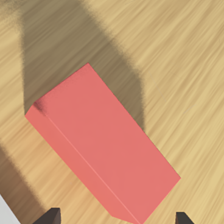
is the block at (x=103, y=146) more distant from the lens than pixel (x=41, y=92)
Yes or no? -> no
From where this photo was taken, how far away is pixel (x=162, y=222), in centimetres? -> around 26.8 centimetres
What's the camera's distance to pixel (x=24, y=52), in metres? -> around 0.251 metres
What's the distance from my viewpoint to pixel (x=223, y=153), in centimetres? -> around 30.9 centimetres
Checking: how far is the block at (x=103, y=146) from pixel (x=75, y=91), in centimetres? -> around 4.1 centimetres
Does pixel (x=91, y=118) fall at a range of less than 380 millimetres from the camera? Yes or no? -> yes
